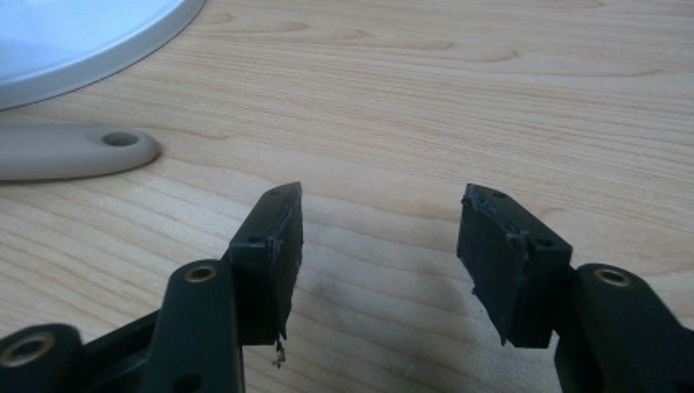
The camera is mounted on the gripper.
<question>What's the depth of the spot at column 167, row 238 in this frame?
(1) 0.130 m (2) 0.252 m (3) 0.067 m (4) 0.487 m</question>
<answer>1</answer>
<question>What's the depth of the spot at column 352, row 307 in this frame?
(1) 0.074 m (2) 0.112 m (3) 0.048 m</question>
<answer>2</answer>
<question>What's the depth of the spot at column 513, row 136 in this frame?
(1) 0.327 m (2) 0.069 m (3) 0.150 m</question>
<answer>3</answer>
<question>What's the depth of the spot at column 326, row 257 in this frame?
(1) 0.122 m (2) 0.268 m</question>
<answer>1</answer>
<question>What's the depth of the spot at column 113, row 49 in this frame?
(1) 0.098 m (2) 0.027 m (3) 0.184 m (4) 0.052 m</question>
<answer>3</answer>
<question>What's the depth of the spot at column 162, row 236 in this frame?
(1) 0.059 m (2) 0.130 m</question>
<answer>2</answer>
